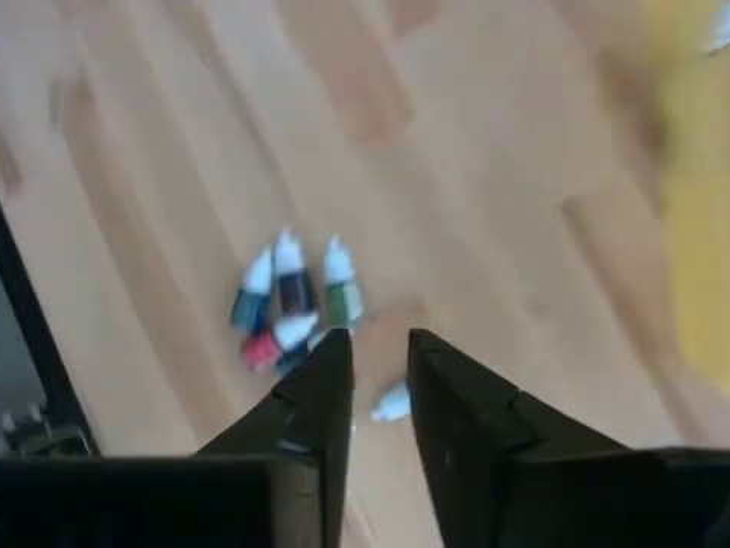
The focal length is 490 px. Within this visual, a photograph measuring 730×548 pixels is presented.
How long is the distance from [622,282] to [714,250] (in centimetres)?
4.7

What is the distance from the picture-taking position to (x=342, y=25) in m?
0.295

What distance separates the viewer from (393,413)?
0.283 metres

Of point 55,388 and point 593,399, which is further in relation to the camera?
point 55,388

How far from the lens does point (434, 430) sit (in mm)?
96

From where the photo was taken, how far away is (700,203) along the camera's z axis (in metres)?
0.265

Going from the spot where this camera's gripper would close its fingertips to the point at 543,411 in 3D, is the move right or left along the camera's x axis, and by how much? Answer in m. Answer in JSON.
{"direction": "right", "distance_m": 0.020}

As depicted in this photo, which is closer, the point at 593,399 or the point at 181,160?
the point at 593,399

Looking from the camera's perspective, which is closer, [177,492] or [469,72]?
[177,492]

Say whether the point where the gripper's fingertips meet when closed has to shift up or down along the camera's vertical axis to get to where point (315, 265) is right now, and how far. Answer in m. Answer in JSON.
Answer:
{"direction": "up", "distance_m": 0.023}

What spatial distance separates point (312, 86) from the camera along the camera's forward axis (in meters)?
0.297

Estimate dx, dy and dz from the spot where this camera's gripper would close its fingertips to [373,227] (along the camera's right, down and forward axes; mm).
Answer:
(-1, -45, 180)

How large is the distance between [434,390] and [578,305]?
8.07 inches

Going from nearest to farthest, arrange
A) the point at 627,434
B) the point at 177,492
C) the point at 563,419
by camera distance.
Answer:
the point at 177,492 → the point at 563,419 → the point at 627,434

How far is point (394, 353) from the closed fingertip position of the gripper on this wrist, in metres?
0.178

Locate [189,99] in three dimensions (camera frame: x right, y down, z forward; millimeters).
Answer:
(-112, -111, 308)

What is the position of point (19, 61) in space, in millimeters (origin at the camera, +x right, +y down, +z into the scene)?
(-241, -148, 328)

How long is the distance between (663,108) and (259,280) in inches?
9.39

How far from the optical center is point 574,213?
0.274 metres

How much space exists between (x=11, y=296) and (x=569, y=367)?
35.7 centimetres

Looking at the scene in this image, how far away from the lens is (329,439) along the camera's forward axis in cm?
6.3

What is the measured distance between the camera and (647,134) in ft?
0.885

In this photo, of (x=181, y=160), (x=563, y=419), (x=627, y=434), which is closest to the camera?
(x=563, y=419)

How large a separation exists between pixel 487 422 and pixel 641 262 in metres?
0.237

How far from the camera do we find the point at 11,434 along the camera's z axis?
274mm

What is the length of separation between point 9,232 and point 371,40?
27.3cm

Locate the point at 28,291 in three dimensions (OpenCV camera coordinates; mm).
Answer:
(-228, 12, 321)
